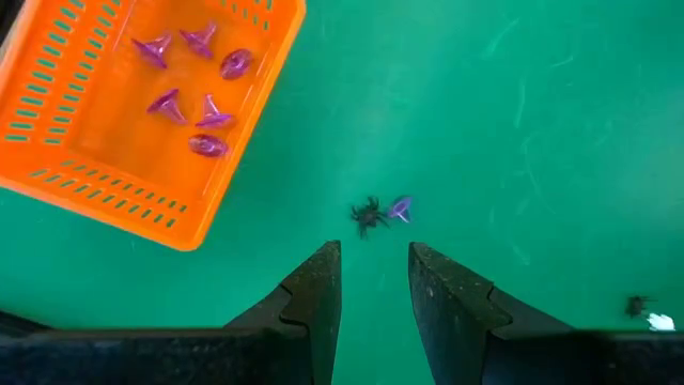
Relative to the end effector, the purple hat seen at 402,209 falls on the right.
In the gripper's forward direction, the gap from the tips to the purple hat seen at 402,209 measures 157 mm.
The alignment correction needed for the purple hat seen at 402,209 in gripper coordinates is 35 mm right and 48 mm down.
